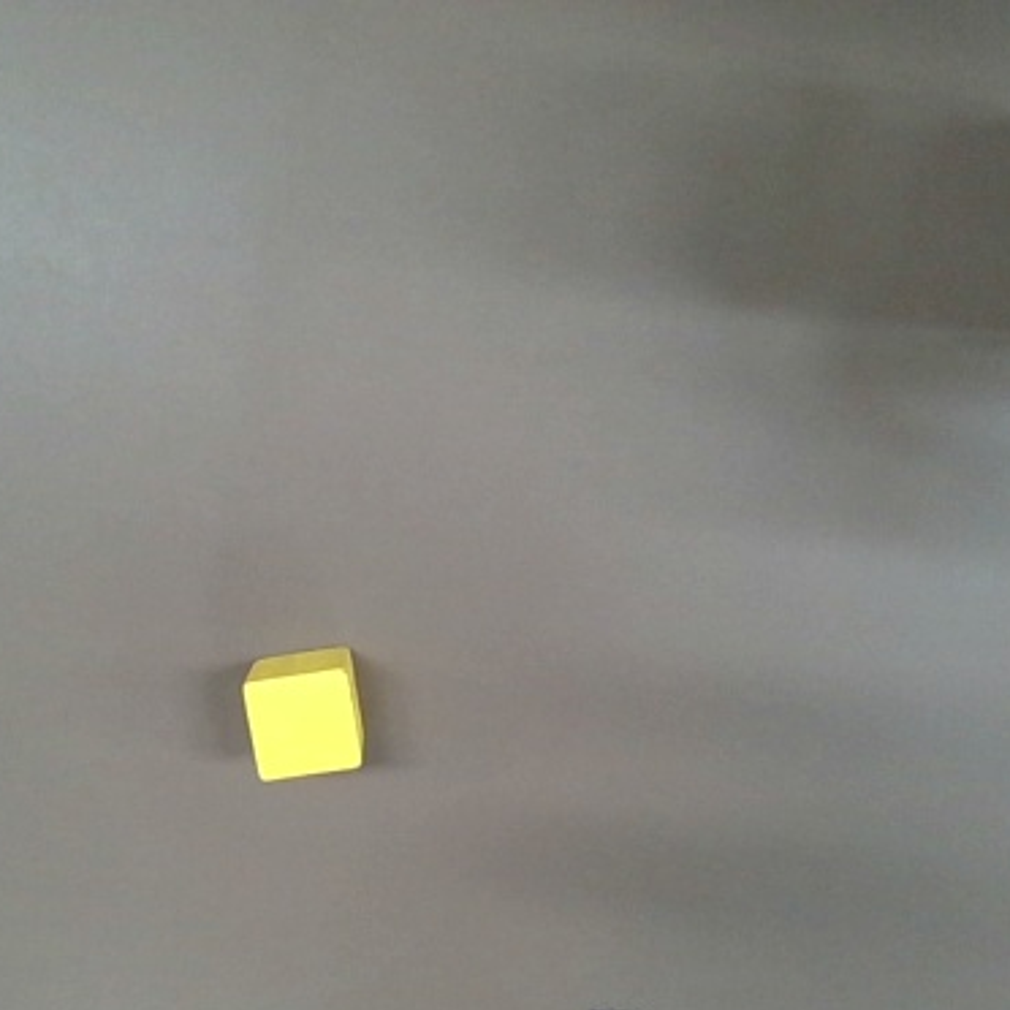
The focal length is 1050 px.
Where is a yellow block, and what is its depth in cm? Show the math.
Position in the image: (305, 712)
Edges: (251, 722), (358, 706)
Span in the image = sqrt((358 - 251)**2 + (722 - 706)**2) = 108 px
Real span ~ 5.1 cm
Depth = focal length * real span / span in the image = 1050 * 5.1 / 108 = 49.6 cm
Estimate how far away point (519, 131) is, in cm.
47.4
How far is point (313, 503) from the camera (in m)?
0.516
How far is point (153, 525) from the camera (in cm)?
52.0
